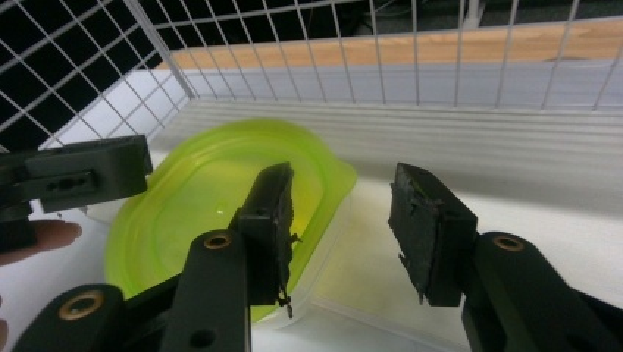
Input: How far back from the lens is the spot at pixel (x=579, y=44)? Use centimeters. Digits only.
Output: 26.2
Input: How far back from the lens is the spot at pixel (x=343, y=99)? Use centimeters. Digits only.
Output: 26.6
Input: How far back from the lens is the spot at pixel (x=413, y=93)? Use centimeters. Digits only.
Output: 24.9
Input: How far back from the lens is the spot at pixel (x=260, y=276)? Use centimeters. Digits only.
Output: 6.7
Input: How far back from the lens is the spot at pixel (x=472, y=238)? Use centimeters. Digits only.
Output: 7.3
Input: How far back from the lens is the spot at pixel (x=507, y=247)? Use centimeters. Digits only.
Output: 6.8
